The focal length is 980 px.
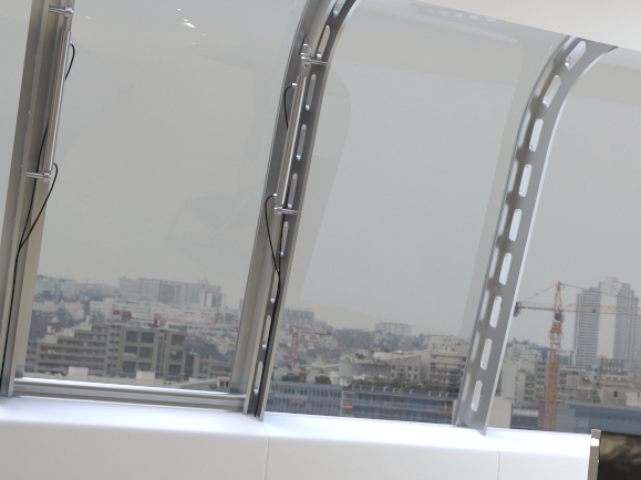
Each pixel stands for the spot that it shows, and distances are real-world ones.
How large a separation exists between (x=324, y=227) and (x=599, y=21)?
2108 millimetres

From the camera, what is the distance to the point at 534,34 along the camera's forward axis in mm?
5947

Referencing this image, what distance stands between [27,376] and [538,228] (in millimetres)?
3406

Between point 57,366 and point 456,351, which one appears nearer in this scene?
point 57,366

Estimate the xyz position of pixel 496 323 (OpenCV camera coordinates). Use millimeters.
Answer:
(1197, 568, 6639)

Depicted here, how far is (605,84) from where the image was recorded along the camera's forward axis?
20.8 feet

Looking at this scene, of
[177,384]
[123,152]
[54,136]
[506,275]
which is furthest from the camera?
[506,275]

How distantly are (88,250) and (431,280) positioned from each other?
2.20 metres

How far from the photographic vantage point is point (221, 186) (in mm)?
5892

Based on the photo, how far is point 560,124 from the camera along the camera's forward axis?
21.2ft

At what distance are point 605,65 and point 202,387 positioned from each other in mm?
3253

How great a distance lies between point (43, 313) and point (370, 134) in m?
2.24

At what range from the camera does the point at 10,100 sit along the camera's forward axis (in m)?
5.45

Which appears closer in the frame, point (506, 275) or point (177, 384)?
point (177, 384)

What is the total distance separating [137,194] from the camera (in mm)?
5755

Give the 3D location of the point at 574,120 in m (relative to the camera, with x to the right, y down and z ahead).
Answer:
(1.67, -0.79, 6.46)

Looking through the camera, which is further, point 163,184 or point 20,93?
point 163,184

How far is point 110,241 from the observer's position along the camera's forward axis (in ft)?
18.9

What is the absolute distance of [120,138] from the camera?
5665 millimetres

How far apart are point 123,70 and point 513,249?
269 centimetres

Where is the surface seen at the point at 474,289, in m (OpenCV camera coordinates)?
(1.03, 0.33, 6.54)

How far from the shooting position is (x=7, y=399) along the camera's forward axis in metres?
5.53

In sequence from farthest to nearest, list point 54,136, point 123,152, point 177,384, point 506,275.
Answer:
1. point 506,275
2. point 177,384
3. point 123,152
4. point 54,136
